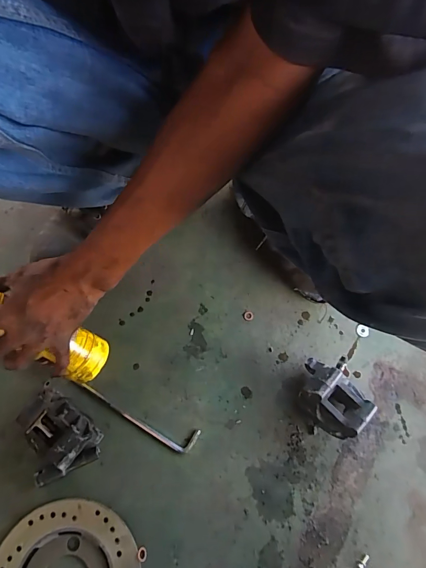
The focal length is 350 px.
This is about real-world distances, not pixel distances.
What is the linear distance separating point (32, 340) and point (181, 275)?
0.234 meters

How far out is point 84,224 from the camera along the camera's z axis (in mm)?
485

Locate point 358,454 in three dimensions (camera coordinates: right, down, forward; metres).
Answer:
(0.196, 0.231, 0.471)

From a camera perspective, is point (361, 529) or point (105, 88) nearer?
point (105, 88)

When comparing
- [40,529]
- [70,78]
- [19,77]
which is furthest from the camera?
[40,529]

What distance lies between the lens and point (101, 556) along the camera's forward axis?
42.0 centimetres

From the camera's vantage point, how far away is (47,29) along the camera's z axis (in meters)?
0.238

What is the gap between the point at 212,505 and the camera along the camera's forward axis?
1.457 feet

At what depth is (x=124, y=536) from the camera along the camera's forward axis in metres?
0.426

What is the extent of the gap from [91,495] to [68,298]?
0.860 feet

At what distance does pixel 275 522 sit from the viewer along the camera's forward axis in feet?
1.455

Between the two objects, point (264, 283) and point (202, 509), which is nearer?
point (202, 509)

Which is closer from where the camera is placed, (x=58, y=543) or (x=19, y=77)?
(x=19, y=77)

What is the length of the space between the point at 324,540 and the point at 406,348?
0.922 feet

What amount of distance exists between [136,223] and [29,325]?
157 millimetres

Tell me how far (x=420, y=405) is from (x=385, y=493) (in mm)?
129

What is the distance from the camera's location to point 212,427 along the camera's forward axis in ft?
1.551

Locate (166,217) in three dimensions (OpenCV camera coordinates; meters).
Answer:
(-0.042, -0.060, 0.315)

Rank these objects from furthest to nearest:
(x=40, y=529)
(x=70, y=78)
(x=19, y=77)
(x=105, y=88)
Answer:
(x=40, y=529)
(x=105, y=88)
(x=70, y=78)
(x=19, y=77)

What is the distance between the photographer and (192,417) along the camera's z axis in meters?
0.476

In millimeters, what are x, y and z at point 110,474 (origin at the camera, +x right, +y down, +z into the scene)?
(-133, 247, 453)

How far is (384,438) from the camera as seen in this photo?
1.572 feet

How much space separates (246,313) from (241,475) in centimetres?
21.8
